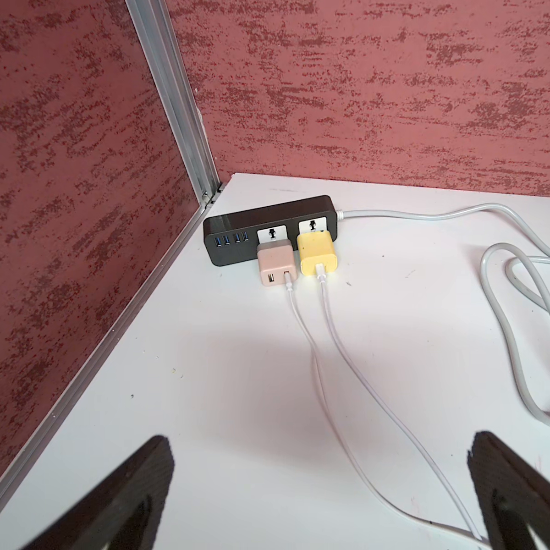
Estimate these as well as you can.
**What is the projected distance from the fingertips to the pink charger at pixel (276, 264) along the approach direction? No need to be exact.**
25cm.

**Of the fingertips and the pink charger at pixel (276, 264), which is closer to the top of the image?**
The pink charger at pixel (276, 264).

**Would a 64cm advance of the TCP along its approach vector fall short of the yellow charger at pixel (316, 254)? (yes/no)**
No.

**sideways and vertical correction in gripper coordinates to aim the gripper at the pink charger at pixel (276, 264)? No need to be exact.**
Left: 5cm and down: 6cm.

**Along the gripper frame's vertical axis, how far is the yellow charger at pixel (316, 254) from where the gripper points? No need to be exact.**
Down: 5cm.

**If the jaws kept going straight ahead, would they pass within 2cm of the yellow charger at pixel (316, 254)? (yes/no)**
No.

